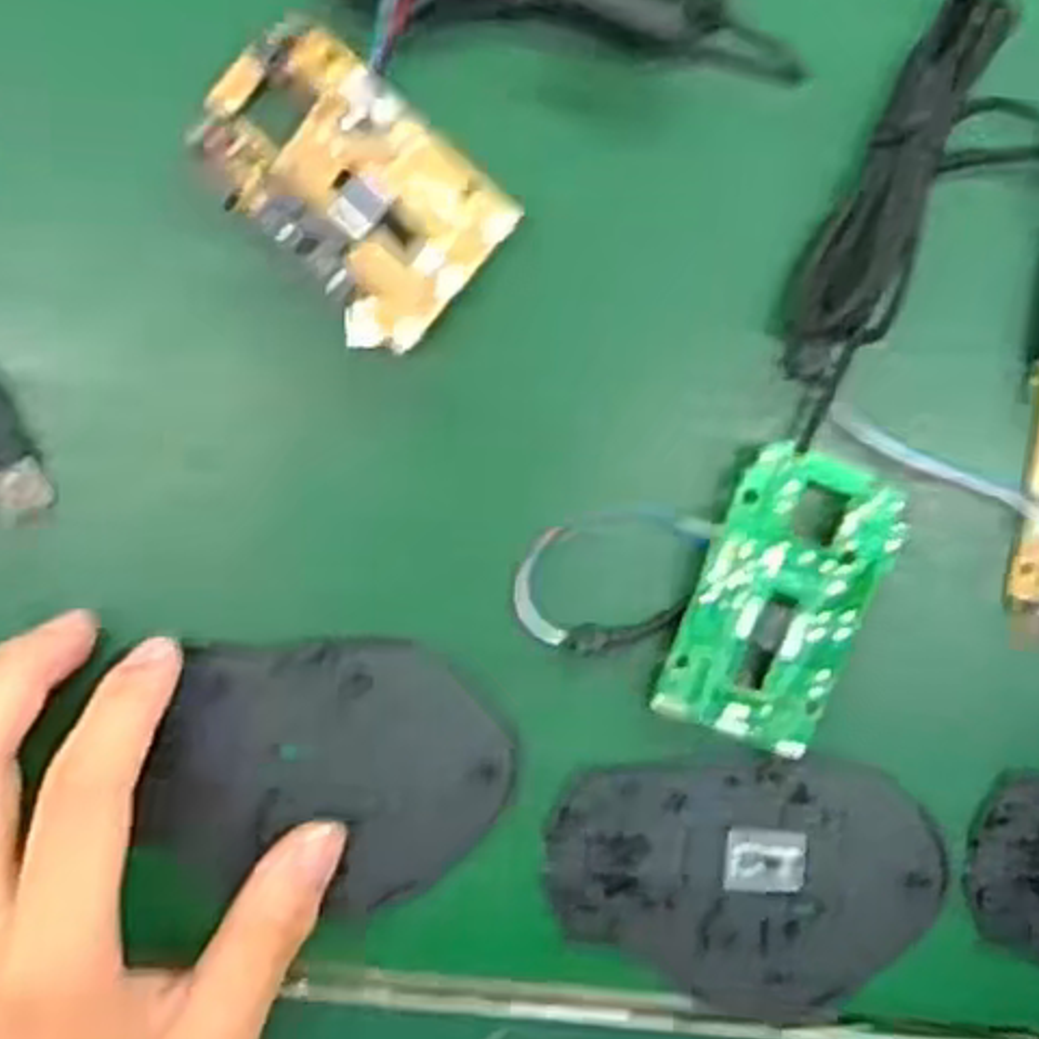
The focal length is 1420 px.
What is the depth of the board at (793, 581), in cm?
38.3
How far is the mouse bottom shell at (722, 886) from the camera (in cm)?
39.4
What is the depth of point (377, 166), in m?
0.345
